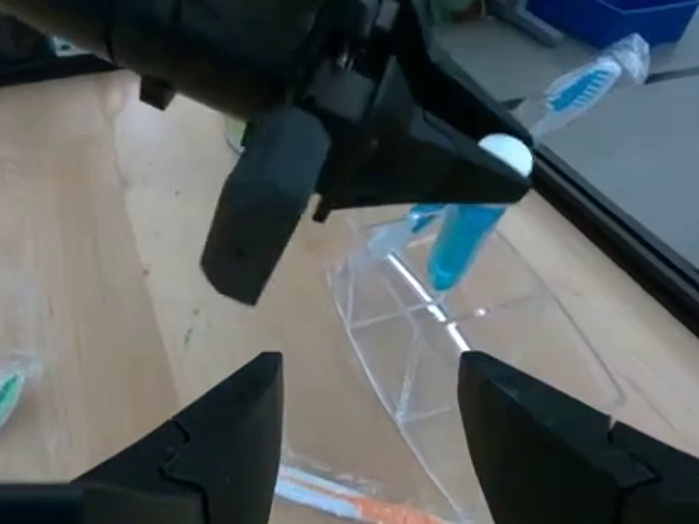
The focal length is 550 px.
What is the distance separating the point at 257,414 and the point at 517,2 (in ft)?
10.759

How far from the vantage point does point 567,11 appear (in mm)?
2823

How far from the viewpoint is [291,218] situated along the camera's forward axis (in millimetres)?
138

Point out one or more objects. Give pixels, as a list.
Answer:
- clear cup (451, 334)

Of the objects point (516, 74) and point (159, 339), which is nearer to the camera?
point (159, 339)

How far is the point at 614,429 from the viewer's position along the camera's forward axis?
2.86 inches

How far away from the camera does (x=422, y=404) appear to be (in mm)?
295

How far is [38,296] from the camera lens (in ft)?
1.080

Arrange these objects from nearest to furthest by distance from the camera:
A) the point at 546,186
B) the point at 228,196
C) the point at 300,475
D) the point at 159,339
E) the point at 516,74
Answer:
1. the point at 228,196
2. the point at 300,475
3. the point at 159,339
4. the point at 546,186
5. the point at 516,74

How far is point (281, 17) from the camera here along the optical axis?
0.178m

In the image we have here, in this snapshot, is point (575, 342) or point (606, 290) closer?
point (575, 342)

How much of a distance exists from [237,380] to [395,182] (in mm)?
130

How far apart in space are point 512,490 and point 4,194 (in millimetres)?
434

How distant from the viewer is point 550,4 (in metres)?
2.889

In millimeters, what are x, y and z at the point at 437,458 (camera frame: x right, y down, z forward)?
(44, 98, 273)

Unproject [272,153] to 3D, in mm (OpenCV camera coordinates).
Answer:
(-20, -28, 141)

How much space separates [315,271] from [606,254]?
0.202 meters

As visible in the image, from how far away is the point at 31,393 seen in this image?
0.922 feet
